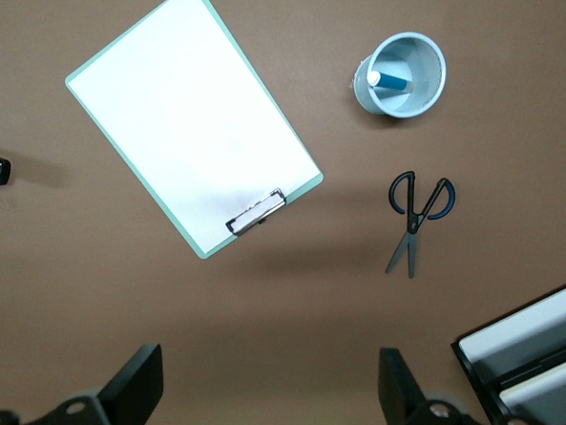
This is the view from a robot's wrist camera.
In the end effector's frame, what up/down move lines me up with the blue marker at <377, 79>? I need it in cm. Move the gripper 18.9cm up.
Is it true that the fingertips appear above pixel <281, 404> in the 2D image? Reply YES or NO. YES.
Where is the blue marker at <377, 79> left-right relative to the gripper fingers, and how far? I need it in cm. 10.2cm to the right, approximately.
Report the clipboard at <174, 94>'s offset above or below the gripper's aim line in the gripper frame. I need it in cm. It's 19.4cm up in the gripper's frame.
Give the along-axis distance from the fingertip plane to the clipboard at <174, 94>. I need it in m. Still 0.366m.
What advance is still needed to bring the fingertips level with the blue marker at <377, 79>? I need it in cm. The blue marker at <377, 79>: 26.9cm.
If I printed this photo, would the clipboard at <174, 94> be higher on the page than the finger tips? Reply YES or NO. YES.
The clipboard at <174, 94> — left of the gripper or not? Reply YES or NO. YES.
